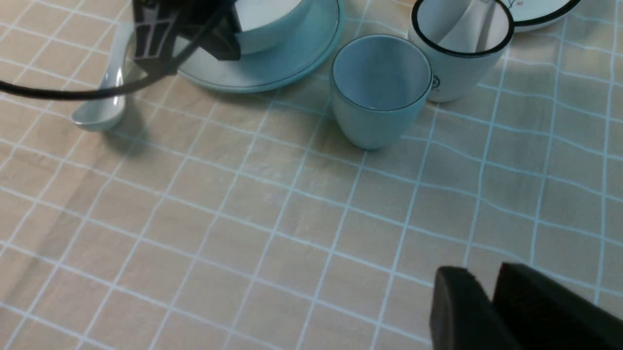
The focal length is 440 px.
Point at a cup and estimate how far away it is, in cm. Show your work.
Position in the image: (381, 73)
Edges: (379, 34), (384, 146)
Size in pixels = √((384 − 379)² + (146 − 34)²) = 112 px
Actual size ≈ 8.5 cm
Depth = focal length × actual size ÷ size in pixels = 440 × 8.5 ÷ 112 = 33.4 cm
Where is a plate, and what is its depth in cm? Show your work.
Position in the image: (266, 69)
Edges: (200, 85), (342, 24)
Size in pixels = √((342 − 200)² + (85 − 24)²) = 155 px
Actual size ≈ 14.5 cm
Depth = focal length × actual size ÷ size in pixels = 440 × 14.5 ÷ 155 = 41.2 cm
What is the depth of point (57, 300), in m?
0.32
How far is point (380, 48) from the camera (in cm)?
33.9
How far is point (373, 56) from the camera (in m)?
0.34
